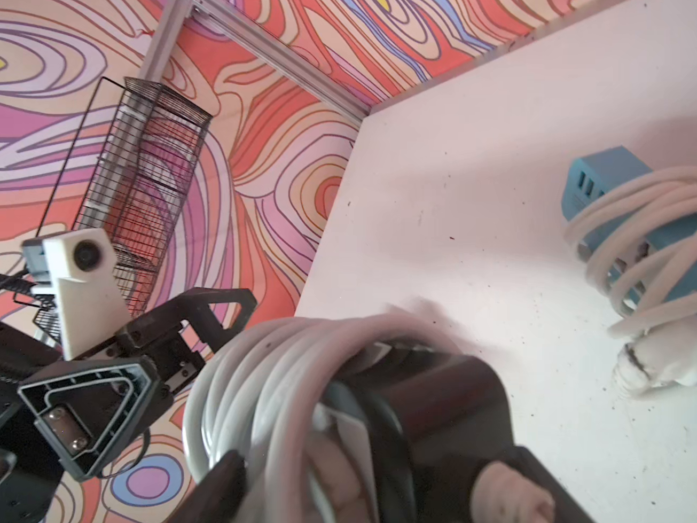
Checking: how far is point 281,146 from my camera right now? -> 74.7cm.
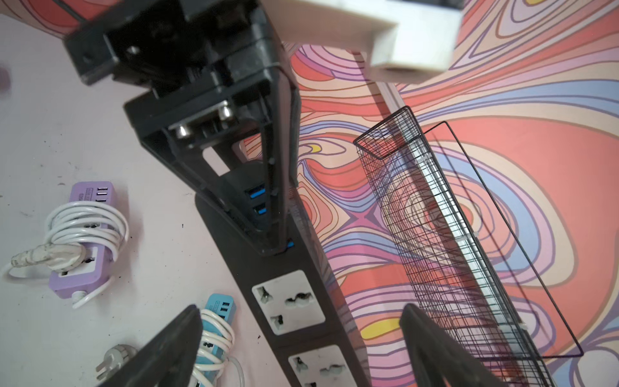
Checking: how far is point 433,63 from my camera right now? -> 8.8cm.
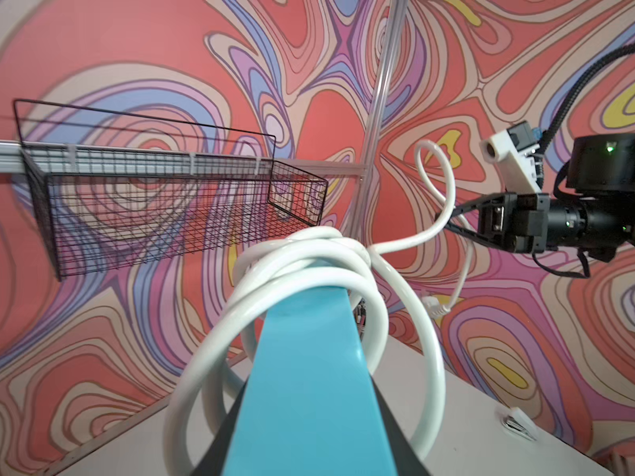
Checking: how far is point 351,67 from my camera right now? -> 71.4cm.
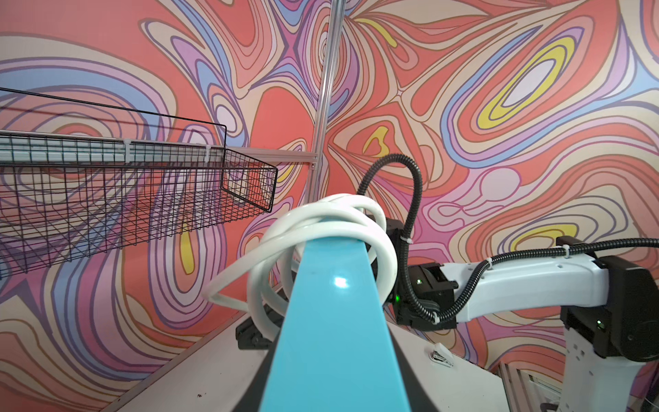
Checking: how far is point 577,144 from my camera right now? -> 55.2cm.
